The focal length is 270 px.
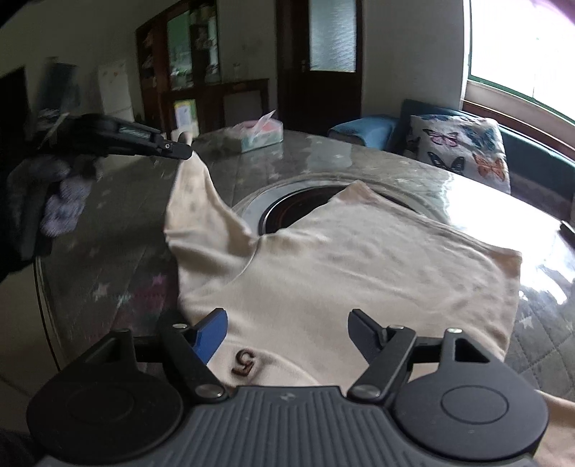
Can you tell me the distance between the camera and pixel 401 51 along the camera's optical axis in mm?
1396

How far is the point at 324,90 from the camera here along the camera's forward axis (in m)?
2.097

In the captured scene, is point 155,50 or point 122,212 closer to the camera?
point 122,212

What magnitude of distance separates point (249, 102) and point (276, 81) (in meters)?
0.401

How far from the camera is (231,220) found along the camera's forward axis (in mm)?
315

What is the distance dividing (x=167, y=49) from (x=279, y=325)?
16.014 ft

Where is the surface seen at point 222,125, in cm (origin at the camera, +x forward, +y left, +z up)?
(280.4, 76.2, 143.4)

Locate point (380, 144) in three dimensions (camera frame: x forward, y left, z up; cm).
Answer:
(137.8, -52.6, 59.6)

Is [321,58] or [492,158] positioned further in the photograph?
[321,58]

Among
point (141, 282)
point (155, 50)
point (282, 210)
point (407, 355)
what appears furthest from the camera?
point (155, 50)

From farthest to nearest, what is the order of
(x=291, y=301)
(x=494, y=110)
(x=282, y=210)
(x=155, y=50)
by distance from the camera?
(x=155, y=50), (x=494, y=110), (x=282, y=210), (x=291, y=301)

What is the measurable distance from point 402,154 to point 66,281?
163.6 centimetres

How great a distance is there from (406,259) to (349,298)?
96 millimetres

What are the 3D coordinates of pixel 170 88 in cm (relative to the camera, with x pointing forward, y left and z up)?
(353.6, 195.8, 268.1)

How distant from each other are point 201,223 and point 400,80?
1.938 metres

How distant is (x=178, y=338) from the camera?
0.083 m

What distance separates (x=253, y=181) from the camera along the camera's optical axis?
44.1 centimetres

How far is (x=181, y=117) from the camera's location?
3.775 meters

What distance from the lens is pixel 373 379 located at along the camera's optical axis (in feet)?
0.204

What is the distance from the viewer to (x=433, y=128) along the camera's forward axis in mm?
1266

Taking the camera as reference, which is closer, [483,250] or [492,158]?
[483,250]

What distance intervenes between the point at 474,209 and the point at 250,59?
2.631 meters

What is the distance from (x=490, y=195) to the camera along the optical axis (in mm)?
420
